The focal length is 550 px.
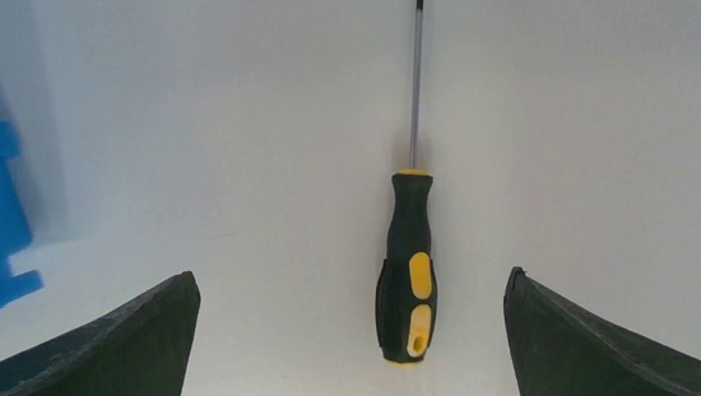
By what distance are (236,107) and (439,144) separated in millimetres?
90

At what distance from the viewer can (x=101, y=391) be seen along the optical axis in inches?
3.53

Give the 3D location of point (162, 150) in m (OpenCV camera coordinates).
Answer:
(-0.084, -0.021, 0.247)

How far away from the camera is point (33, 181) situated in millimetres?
251

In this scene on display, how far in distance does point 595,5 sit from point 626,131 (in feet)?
0.182

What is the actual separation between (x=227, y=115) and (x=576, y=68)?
0.153m

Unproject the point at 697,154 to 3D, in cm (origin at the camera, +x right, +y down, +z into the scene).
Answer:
(15.3, -1.9, 24.0)

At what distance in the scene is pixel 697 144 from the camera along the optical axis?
23.9 cm

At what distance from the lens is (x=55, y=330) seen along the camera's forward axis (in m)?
0.257

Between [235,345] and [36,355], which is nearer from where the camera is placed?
[36,355]

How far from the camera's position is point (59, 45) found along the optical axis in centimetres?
24.4

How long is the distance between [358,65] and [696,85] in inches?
5.76

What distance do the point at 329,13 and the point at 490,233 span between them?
0.119 metres

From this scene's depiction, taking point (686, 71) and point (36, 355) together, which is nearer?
point (36, 355)

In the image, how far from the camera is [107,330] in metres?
0.100

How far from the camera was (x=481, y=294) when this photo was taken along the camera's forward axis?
248 mm

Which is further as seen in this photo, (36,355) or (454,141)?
(454,141)

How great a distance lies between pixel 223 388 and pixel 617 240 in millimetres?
194

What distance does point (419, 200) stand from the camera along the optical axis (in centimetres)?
23.1

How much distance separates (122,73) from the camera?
245mm

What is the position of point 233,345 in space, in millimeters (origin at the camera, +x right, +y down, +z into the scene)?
(-55, 69, 255)
